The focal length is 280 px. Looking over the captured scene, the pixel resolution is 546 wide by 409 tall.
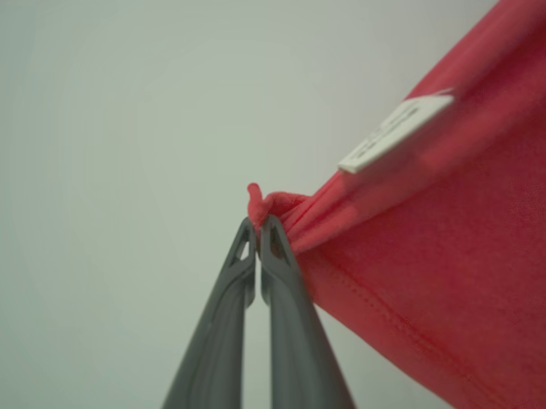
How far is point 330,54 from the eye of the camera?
16.75 inches

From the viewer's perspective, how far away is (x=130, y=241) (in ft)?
1.27

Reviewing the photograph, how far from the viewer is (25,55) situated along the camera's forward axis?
371 millimetres

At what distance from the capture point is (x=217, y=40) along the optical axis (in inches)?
16.05

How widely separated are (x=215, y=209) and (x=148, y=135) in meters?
0.15

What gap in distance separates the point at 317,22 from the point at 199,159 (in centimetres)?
27.2

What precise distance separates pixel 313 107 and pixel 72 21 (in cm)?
37.5

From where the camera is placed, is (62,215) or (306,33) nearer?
(62,215)

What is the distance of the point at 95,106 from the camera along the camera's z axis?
38.6 centimetres

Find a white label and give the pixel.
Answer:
(396, 132)

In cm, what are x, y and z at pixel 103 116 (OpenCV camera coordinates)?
(-24.5, -12.8, 38.8)

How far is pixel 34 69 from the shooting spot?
1.223 feet

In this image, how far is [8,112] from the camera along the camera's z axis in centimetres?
36.4

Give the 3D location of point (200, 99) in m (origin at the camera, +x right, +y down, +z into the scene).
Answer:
(-0.106, -0.155, 0.405)

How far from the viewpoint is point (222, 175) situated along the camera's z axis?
0.41 metres

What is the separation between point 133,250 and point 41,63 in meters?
0.30
